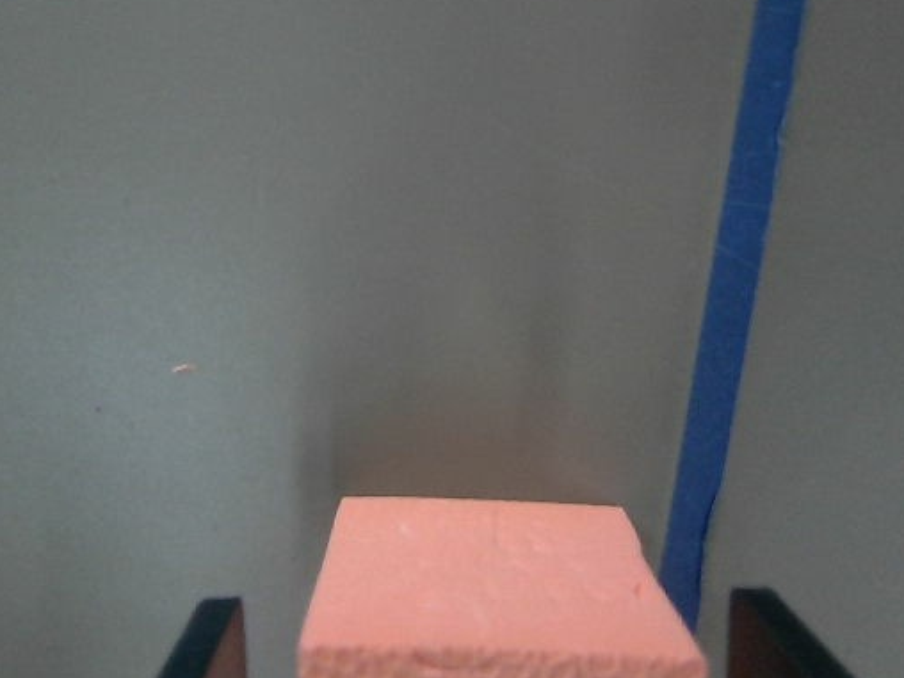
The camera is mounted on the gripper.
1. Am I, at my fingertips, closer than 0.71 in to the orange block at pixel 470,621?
no
